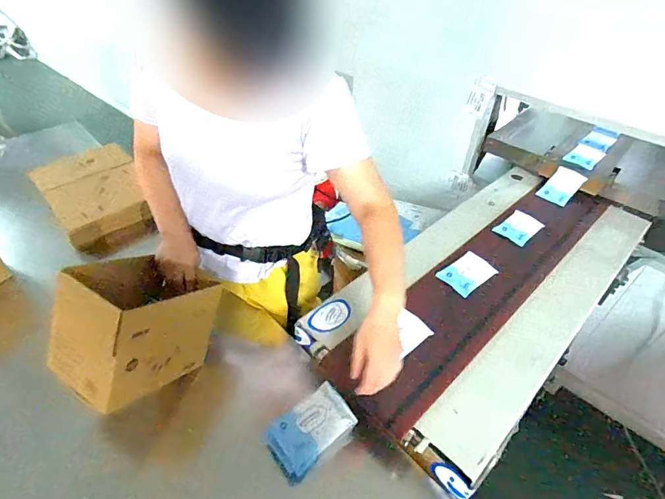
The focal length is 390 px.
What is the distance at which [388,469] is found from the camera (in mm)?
747

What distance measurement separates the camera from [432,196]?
178.7 cm

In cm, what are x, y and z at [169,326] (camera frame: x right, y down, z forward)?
(-28.4, 13.4, 68.7)

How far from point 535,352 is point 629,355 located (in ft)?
3.530

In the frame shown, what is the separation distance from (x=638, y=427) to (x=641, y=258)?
68.9 centimetres

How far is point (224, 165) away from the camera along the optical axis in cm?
76.0

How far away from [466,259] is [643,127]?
3.608ft

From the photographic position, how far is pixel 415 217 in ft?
5.108

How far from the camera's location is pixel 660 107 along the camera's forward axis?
4.719 feet

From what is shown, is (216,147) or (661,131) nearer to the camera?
(216,147)

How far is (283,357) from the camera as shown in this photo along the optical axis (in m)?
1.025

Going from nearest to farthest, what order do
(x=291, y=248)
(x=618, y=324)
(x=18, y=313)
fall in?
(x=291, y=248)
(x=18, y=313)
(x=618, y=324)

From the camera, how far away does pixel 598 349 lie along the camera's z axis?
1654 mm

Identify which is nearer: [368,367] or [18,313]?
[368,367]

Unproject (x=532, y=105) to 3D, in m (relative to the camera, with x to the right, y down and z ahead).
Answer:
(0.985, -0.710, 1.935)

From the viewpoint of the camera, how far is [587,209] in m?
1.300

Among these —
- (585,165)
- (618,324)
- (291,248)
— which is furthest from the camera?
(618,324)

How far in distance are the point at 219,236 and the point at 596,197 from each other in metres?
1.266

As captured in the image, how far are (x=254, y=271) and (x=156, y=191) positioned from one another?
0.274 m

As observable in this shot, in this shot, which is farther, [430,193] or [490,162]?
[430,193]

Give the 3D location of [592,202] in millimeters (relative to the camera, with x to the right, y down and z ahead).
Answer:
(880, -160, 1335)

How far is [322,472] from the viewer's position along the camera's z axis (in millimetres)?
788

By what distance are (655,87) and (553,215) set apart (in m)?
0.688
